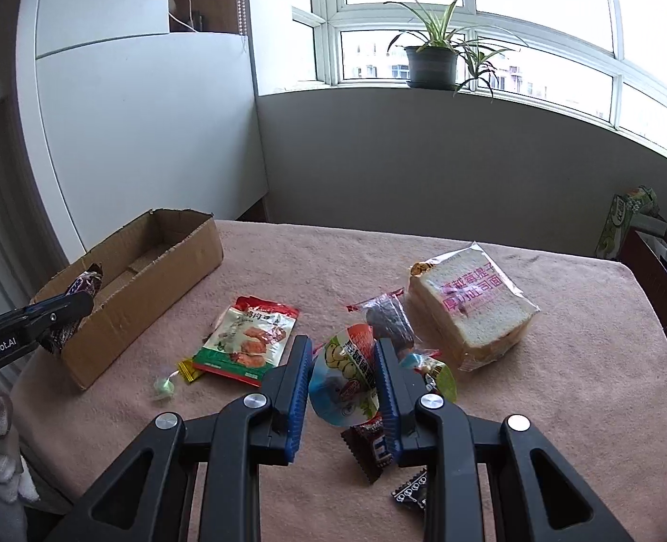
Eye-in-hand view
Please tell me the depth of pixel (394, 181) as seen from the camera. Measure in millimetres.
783 mm
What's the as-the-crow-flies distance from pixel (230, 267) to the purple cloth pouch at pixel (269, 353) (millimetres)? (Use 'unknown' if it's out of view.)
unknown
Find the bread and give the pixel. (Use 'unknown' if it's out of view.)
(473, 308)
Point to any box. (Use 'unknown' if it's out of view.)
(147, 275)
